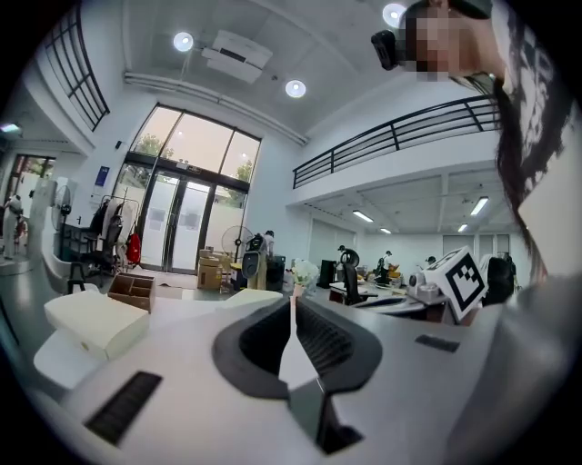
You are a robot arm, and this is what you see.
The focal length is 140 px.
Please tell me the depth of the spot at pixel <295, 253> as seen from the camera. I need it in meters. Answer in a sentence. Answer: The distance from the camera to the spot at pixel <295, 253> is 4.347m.
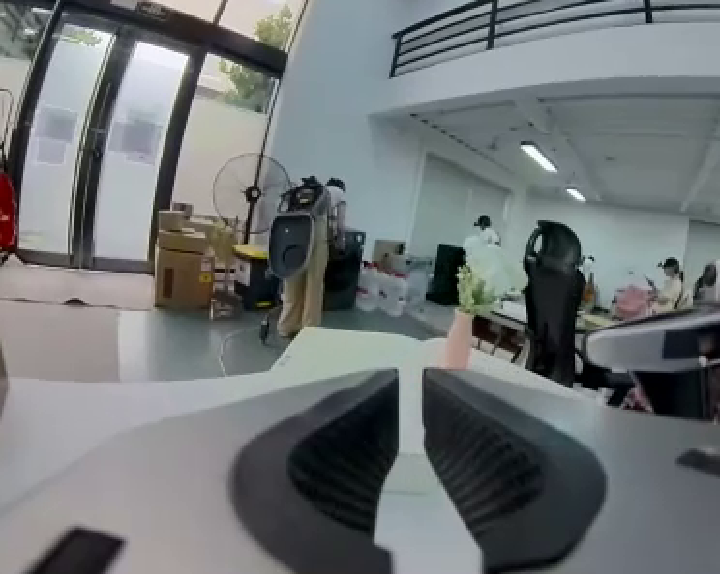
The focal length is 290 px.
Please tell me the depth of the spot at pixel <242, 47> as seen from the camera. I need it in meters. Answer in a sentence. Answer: The distance from the camera to the spot at pixel <242, 47> is 2.479m.
